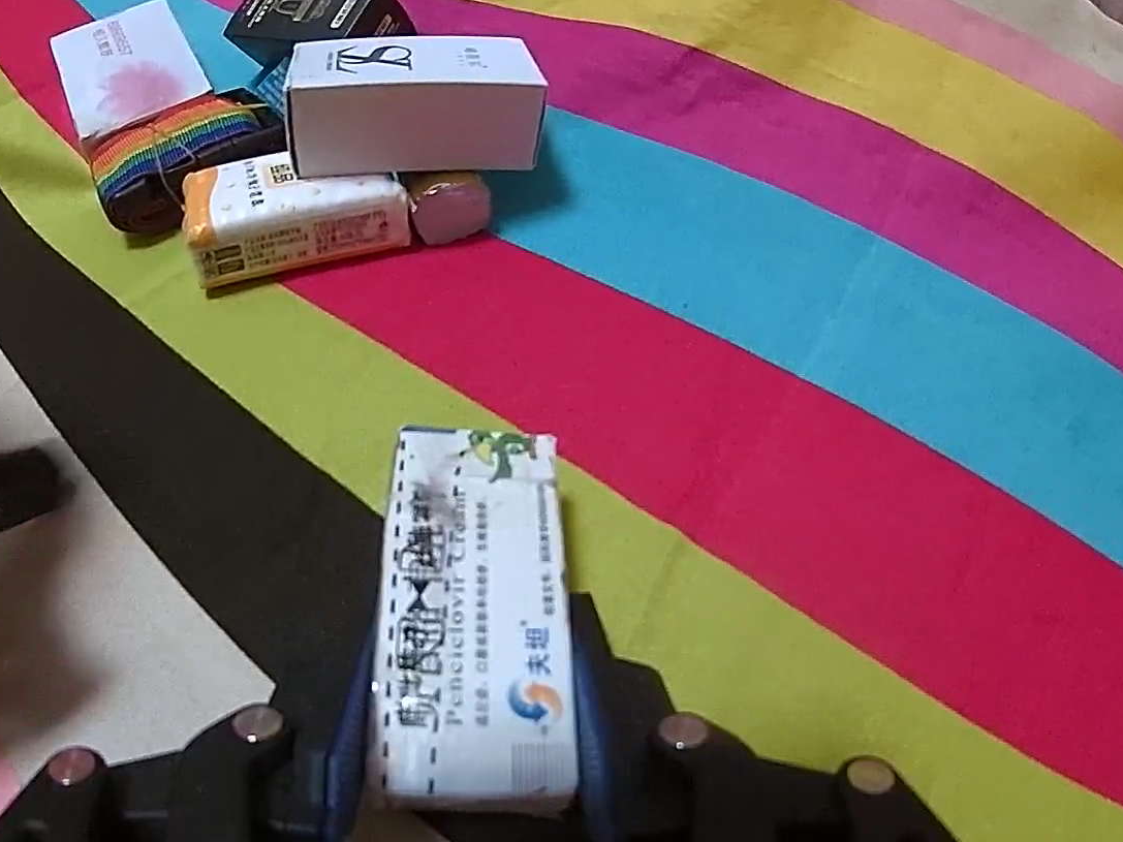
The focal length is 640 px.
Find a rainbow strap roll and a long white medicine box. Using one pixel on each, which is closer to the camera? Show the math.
Rainbow strap roll: at (166, 157), depth ~ 20.5 cm
Long white medicine box: at (472, 616), depth ~ 10.0 cm
Comparison: 10.0 < 20.5
Closer to the camera: long white medicine box
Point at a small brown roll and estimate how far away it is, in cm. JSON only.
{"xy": [449, 204], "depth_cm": 19.2}
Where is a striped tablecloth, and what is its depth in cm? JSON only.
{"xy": [829, 379], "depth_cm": 16.3}
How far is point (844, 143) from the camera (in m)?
0.19
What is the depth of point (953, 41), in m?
0.16
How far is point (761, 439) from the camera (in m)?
0.15
